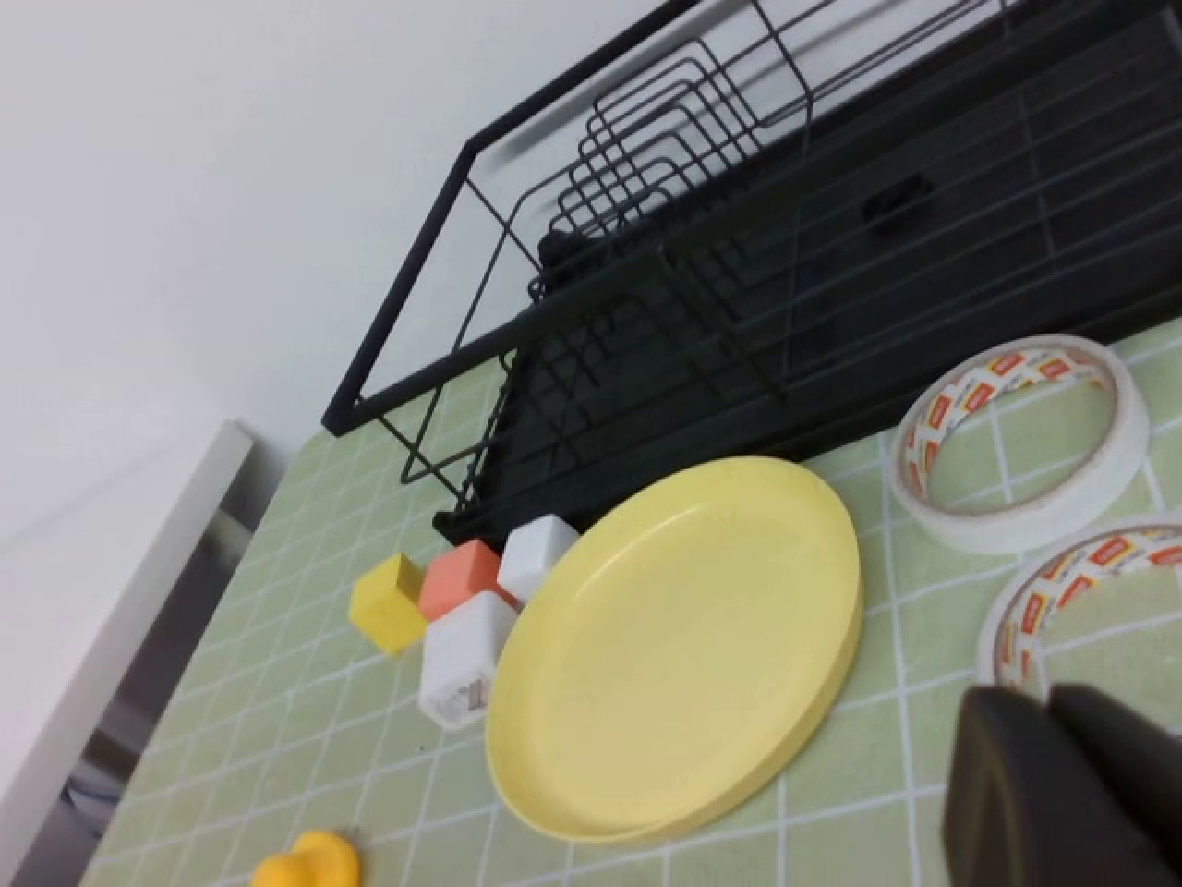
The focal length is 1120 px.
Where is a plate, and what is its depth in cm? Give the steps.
Location: (678, 655)
Endpoints: (518, 816), (837, 497)
Apparent size = sqrt((837 - 518)^2 + (816 - 497)^2) = 451 px
Physical size: about 18.1 cm
Distance = focal length * physical size / apparent size = 1120 * 18.1 / 451 = 44.9 cm
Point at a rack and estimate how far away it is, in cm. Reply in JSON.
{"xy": [909, 211], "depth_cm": 57.1}
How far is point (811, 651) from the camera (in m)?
0.428
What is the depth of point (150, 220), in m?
0.877
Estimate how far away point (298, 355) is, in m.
0.954
